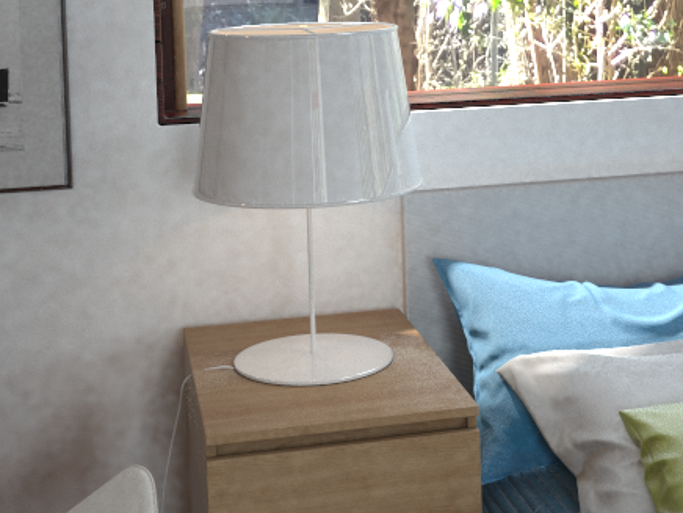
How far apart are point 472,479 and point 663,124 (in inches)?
38.7

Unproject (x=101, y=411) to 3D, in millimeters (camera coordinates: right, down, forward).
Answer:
(-461, 288, 2781)

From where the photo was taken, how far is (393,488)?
2.23 m

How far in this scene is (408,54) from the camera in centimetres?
287

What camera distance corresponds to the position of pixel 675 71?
9.79 ft

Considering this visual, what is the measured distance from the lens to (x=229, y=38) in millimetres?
2261

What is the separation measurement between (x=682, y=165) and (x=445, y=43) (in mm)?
566

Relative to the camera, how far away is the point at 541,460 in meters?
2.52

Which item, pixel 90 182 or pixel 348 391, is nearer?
pixel 348 391

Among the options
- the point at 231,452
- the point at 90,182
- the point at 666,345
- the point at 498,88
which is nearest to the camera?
the point at 231,452

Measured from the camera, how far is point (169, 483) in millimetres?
2835

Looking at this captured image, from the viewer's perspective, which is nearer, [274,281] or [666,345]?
[666,345]

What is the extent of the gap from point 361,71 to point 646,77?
973 millimetres

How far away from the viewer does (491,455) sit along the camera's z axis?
2.51 m

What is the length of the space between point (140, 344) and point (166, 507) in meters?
0.33

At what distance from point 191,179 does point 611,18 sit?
3.21 feet

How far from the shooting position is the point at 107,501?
2.17 meters

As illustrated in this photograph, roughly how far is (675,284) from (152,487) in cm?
117

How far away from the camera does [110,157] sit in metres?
2.68

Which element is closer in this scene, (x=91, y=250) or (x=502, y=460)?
(x=502, y=460)

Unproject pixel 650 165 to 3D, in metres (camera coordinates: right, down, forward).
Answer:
(0.65, -0.19, 2.87)

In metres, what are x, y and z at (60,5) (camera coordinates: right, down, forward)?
(-0.53, -0.47, 2.59)

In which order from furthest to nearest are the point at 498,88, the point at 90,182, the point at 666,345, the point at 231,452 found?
the point at 498,88 > the point at 90,182 > the point at 666,345 > the point at 231,452
